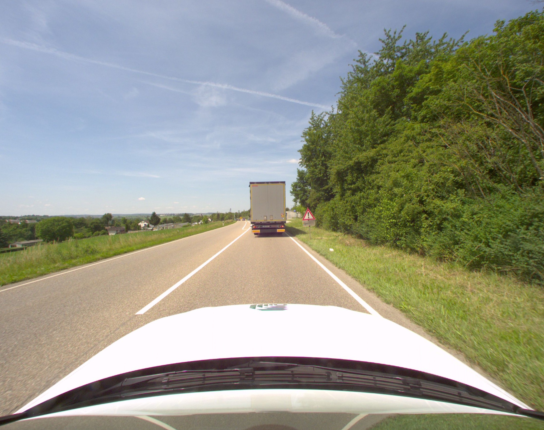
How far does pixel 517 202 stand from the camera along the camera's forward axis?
17.6 feet

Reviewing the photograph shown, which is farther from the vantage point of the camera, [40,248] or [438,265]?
[40,248]

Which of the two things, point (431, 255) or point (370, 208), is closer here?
point (431, 255)

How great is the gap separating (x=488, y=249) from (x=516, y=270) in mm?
568

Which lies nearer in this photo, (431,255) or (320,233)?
(431,255)

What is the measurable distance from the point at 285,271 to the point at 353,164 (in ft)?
31.1

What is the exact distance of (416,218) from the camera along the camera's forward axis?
797 cm

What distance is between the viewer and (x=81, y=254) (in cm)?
1123

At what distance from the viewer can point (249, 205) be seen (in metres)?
16.0

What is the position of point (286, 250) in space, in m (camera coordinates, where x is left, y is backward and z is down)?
(-0.61, -9.86, 1.52)

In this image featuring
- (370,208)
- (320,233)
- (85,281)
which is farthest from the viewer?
(320,233)

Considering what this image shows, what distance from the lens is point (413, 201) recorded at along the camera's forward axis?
7.99m

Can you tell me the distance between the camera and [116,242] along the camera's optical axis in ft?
48.1

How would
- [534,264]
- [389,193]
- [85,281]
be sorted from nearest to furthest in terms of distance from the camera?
[534,264] < [85,281] < [389,193]

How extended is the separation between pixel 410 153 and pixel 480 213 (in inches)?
158

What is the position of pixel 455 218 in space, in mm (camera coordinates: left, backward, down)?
(-5087, -6565, 112)

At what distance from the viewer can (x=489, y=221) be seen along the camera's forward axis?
555 centimetres

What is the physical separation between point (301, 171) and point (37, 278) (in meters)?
42.2

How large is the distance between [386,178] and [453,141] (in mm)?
2683

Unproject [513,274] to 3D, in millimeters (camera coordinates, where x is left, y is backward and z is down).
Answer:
(-4959, -4882, 1216)

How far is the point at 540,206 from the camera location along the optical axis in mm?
4431

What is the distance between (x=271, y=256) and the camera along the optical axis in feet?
28.2

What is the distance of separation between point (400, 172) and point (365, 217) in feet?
8.80
